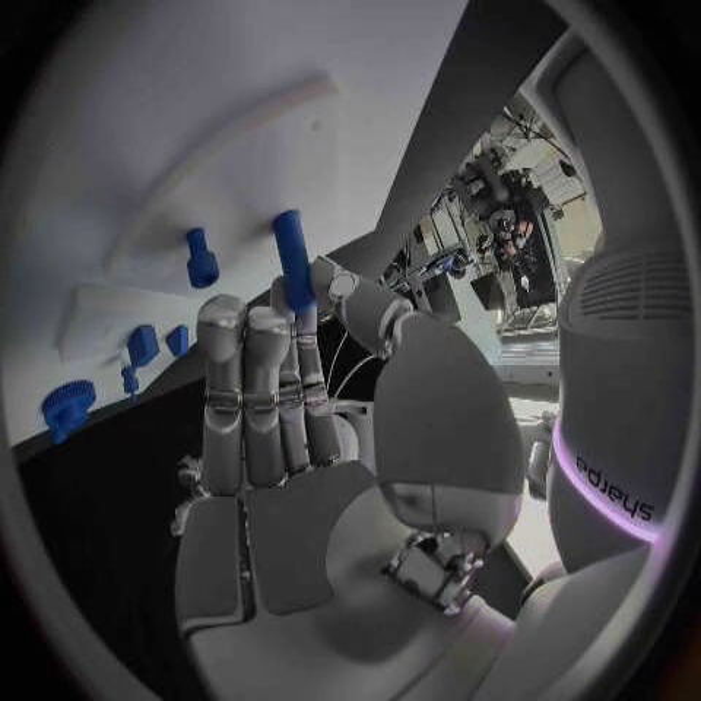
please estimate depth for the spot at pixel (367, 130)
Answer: 7.2 centimeters
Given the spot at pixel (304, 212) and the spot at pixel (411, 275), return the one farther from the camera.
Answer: the spot at pixel (411, 275)
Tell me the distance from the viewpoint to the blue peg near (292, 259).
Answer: 10.4 centimeters
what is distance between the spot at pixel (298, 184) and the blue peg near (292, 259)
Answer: 3.3 centimeters
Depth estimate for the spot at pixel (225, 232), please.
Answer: 8.6 centimeters
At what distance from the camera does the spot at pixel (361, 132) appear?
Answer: 7.2 centimeters
